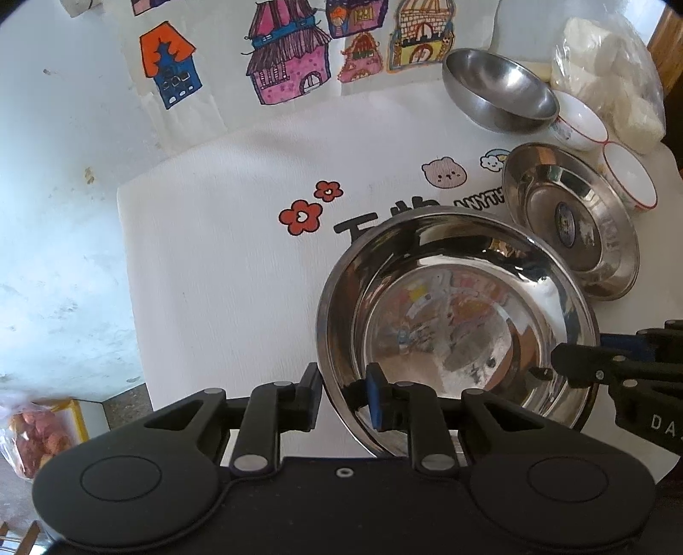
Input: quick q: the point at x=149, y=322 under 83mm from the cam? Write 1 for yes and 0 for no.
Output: 0
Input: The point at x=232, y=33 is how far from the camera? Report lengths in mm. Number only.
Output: 180
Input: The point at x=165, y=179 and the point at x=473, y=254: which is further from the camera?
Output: point at x=165, y=179
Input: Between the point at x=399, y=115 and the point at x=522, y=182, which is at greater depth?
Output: point at x=399, y=115
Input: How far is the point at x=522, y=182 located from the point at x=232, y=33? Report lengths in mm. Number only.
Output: 273
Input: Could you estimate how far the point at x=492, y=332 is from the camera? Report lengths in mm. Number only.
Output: 174
